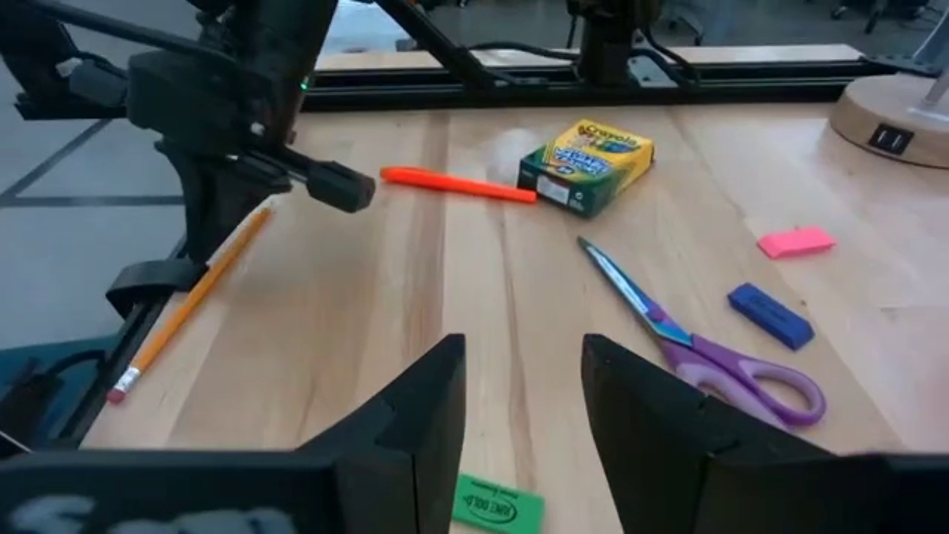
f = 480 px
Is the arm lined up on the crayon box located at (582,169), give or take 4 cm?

No

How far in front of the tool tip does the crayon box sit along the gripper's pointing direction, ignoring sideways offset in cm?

About 29.5 cm

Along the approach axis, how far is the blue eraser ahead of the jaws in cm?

About 16.3 cm

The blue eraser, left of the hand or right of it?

Right

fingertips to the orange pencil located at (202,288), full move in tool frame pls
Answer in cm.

Left by 19.5 cm, down by 6.8 cm and forward by 20.0 cm

